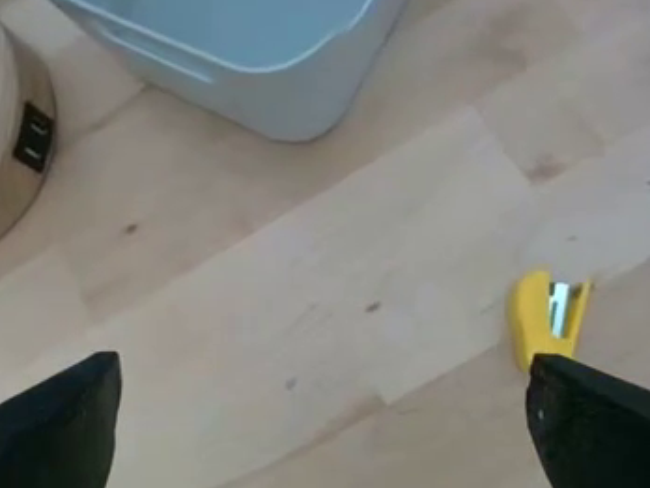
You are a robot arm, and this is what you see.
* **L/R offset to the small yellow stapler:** right: 3.8 inches
